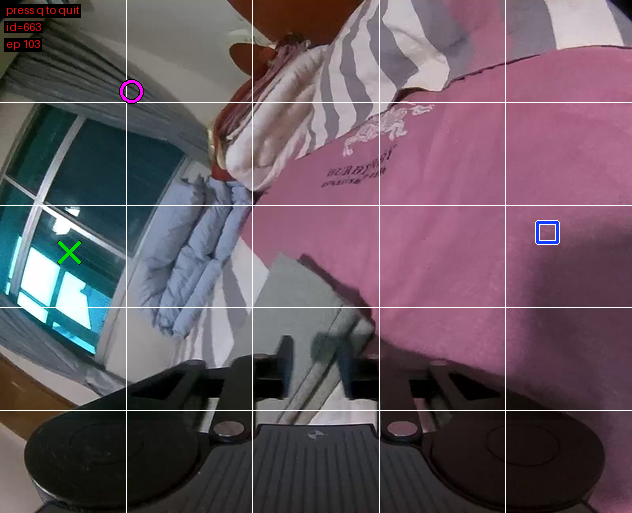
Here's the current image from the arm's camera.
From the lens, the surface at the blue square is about 9.2 cm away.
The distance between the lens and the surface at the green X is 142.7 cm.
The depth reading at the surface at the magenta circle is 125.2 cm.
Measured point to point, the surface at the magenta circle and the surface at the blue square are 198.9 cm apart.
